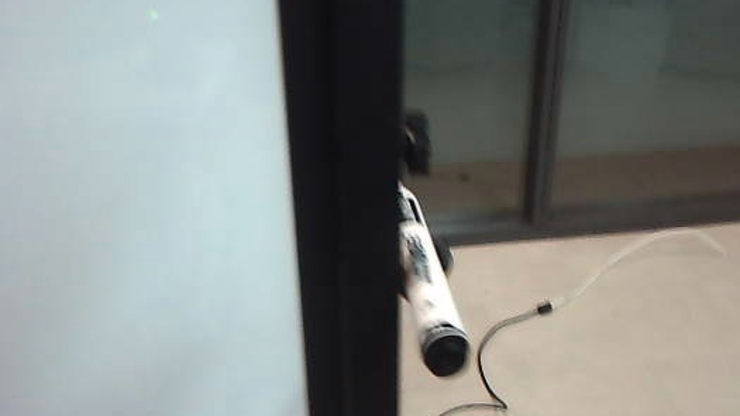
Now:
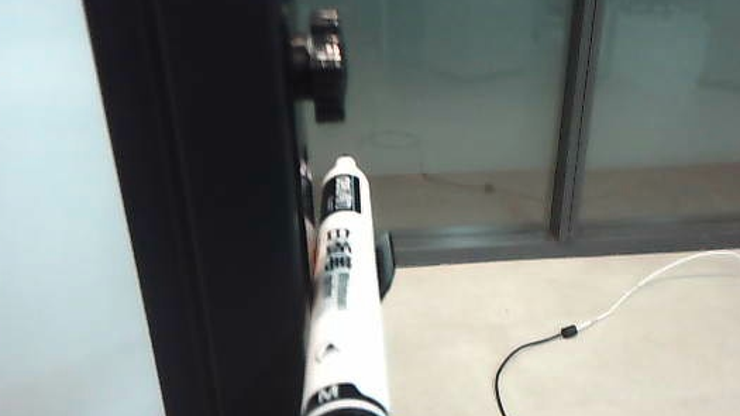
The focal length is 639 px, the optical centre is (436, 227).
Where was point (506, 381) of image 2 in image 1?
[488, 355]
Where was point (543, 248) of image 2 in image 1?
[518, 232]
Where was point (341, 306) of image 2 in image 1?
[428, 281]
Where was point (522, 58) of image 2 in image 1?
[495, 51]
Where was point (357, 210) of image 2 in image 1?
[417, 221]
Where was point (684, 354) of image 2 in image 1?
[650, 325]
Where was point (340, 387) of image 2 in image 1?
[443, 326]
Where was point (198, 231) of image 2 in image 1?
[350, 242]
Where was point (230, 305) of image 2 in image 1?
[363, 284]
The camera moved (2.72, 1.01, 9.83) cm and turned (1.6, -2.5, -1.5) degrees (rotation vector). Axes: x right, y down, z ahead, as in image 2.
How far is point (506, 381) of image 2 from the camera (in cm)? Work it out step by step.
Same point in image 1: (488, 355)
Lens distortion: small
With the camera's turn undone = (488, 355) rotated by (-1.6, 2.5, 1.5) degrees = (513, 376)
Disparity in x = 513 - 506 = 7 px, too small to triangulate
Estimated depth ≈ 148.2 cm
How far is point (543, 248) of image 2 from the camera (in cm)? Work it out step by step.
Same point in image 1: (518, 232)
Lens distortion: small
With the camera's turn undone = (518, 232) rotated by (-1.6, 2.5, 1.5) degrees = (546, 252)
Disparity in y = 252 - 248 = 4 px, too small to triangulate
Estimated depth ≈ 194.7 cm
